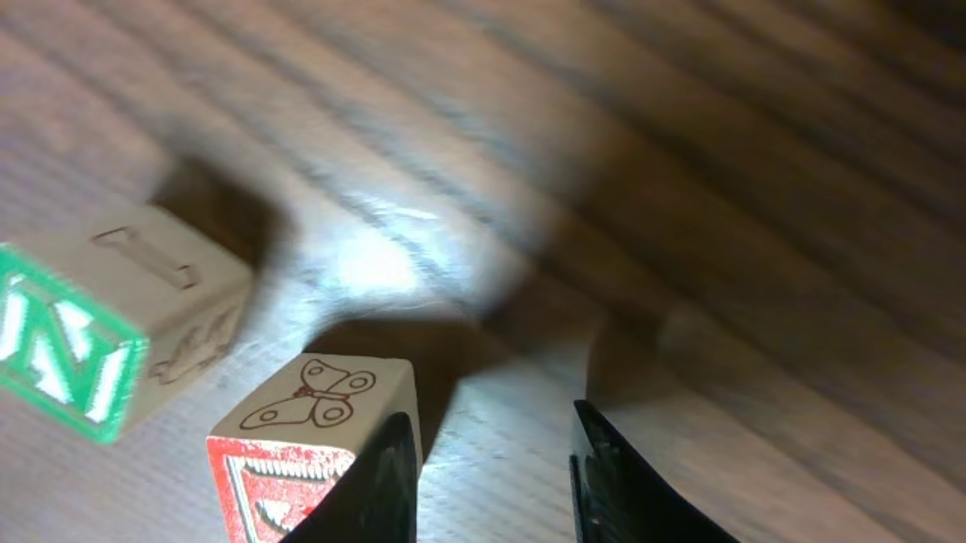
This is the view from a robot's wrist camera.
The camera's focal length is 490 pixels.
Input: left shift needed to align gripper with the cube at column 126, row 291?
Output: yes
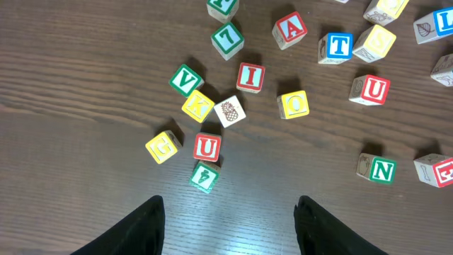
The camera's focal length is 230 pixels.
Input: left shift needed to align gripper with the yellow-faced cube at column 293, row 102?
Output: no
